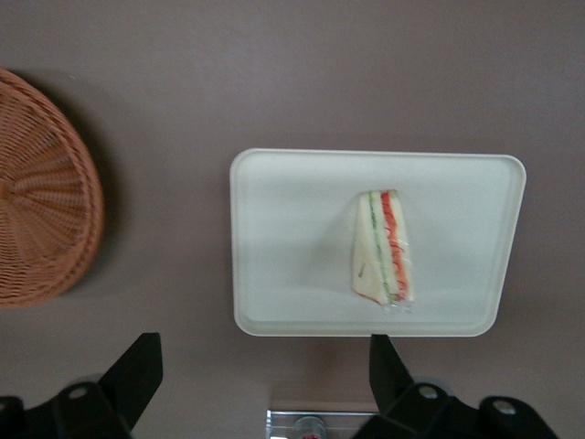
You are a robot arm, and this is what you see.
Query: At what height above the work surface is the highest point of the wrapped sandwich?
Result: approximately 102 millimetres
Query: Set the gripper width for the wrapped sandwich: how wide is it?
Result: approximately 70 millimetres
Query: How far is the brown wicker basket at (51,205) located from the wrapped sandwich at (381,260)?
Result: approximately 413 millimetres
